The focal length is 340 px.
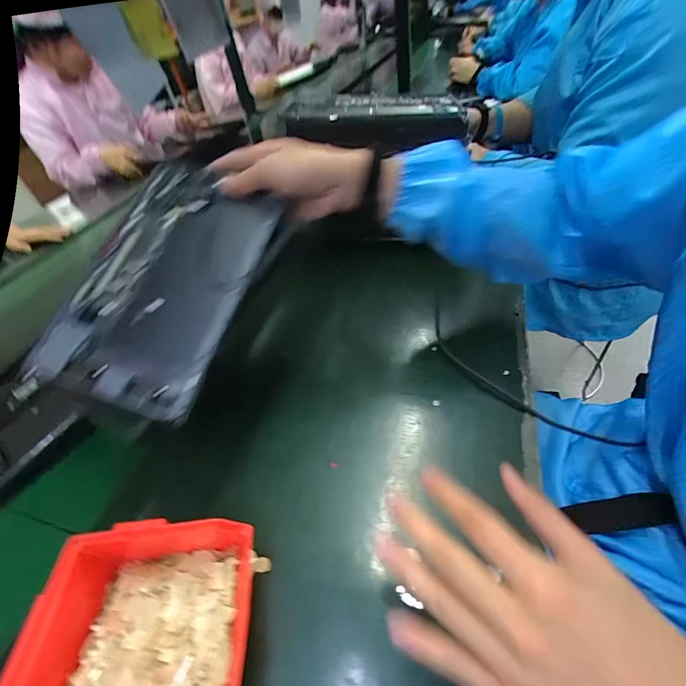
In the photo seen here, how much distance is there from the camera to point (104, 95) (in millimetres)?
1245

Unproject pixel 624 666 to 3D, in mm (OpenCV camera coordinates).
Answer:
(127, 145, 153)

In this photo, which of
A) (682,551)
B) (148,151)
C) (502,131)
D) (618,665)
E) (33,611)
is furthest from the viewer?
(148,151)

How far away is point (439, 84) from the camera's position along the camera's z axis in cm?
121.0

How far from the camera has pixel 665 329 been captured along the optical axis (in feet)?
0.86

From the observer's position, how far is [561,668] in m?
0.16

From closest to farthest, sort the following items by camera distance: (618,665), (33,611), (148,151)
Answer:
(618,665), (33,611), (148,151)

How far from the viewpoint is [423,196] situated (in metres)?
0.32

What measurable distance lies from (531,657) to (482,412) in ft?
0.73

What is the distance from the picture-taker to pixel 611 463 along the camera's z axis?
376mm

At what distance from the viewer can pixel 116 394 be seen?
28.2 cm

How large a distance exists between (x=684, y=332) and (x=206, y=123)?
163.5 centimetres

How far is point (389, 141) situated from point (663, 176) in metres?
0.32

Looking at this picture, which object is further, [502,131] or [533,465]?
[502,131]

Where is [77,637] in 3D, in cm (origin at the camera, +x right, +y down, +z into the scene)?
(-18.8, 20.8, 24.1)

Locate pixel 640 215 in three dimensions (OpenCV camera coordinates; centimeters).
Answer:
(23.2, -9.9, 26.6)

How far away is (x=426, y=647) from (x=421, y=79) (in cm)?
142.6

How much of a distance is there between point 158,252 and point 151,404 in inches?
6.22

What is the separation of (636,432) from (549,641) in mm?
345

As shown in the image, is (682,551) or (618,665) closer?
(618,665)

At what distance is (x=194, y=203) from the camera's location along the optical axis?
0.36m

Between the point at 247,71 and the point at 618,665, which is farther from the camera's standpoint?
the point at 247,71

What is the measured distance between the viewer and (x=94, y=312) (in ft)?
1.05
